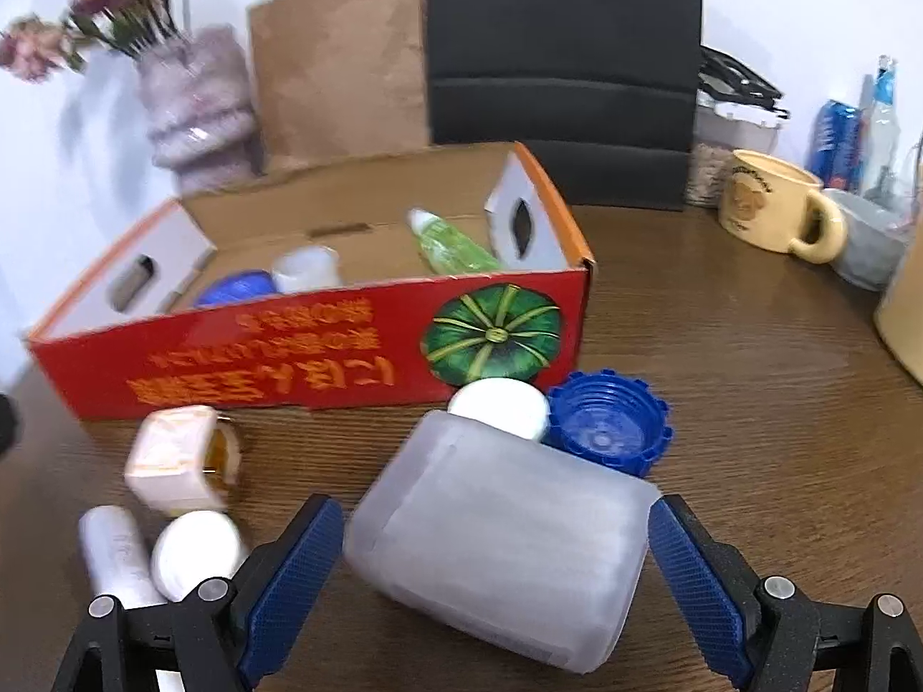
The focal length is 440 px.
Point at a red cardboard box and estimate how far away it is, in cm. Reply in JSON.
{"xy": [303, 357], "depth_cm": 17.7}
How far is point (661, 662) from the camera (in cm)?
11.7
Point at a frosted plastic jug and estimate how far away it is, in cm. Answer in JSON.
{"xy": [504, 536], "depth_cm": 11.6}
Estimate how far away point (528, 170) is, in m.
0.27
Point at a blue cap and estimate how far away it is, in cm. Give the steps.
Location: (608, 425)
Edges: (548, 398), (671, 439)
Apparent size = √((671 − 548)² + (439 − 398)²) = 130 px
True size ≈ 5.3 cm
Distance from the camera = focal length × true size ÷ apparent size = 440 × 5.3 ÷ 130 = 17.9 cm
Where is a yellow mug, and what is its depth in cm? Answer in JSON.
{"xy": [776, 206], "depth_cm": 31.2}
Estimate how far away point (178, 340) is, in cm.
16.1
